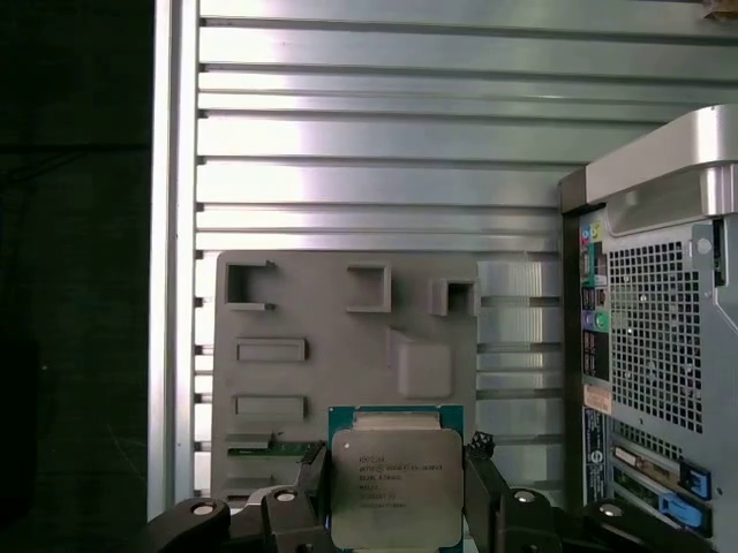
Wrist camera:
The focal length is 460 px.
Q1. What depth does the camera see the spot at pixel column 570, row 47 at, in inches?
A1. 15.9 in.

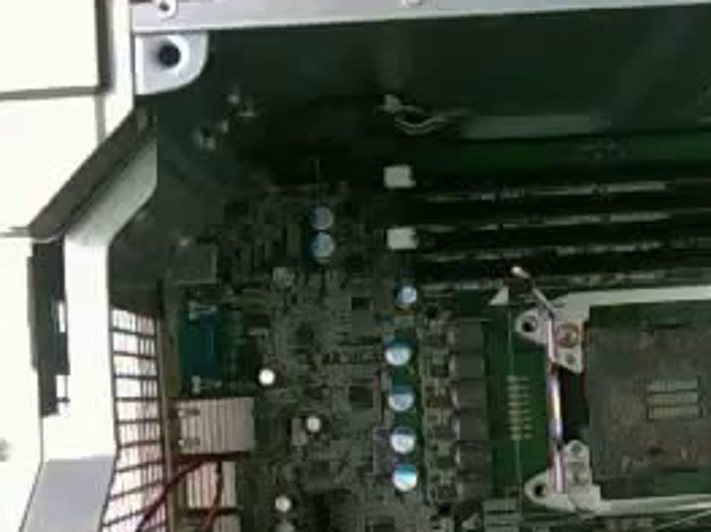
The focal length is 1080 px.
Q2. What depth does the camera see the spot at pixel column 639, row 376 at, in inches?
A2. 13.9 in.

